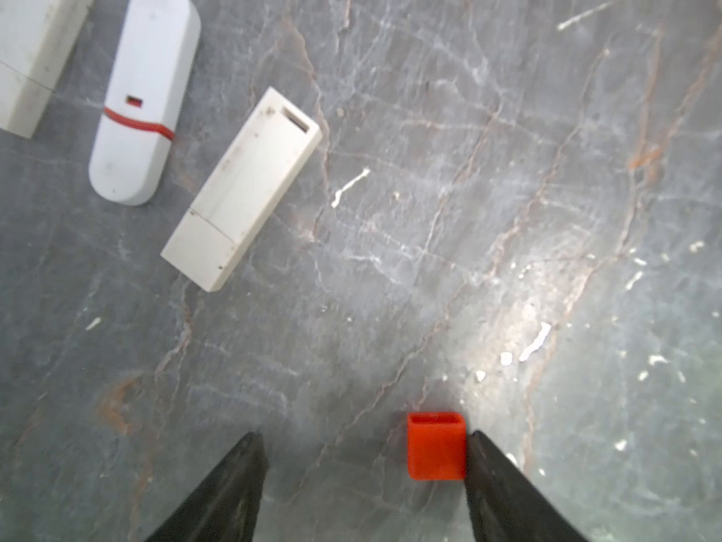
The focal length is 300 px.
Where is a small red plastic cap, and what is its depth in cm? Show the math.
Position in the image: (434, 430)
Endpoints: (407, 446), (466, 446)
Size in the image = 466 - 407 = 59 px
Real size: about 1.7 cm
Distance from the camera = focal length * real size / size in the image = 300 * 1.7 / 59 = 8.6 cm
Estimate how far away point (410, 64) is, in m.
0.092
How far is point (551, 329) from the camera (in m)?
0.095
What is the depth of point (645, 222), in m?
0.093
